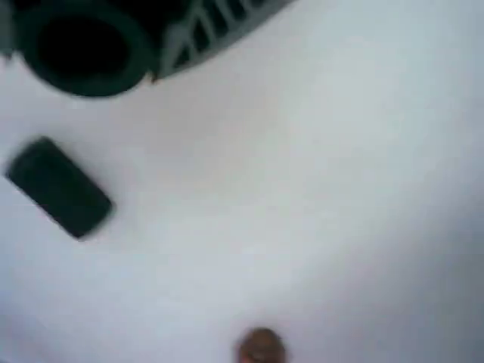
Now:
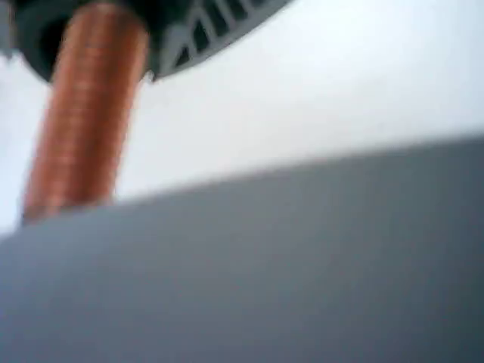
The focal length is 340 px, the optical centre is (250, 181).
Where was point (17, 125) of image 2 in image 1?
out of view
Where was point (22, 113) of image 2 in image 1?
out of view
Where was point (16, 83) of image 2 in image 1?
out of view
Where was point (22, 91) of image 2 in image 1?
out of view
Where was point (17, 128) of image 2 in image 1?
out of view
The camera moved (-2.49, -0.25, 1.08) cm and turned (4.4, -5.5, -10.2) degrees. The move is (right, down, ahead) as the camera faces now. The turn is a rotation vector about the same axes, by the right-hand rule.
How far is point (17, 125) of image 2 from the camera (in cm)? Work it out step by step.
Same point in image 1: out of view, so can't triangulate
Depth ≈ 30.7 cm
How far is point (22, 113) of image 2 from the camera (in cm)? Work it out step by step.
Same point in image 1: out of view, so can't triangulate
Depth ≈ 31.7 cm
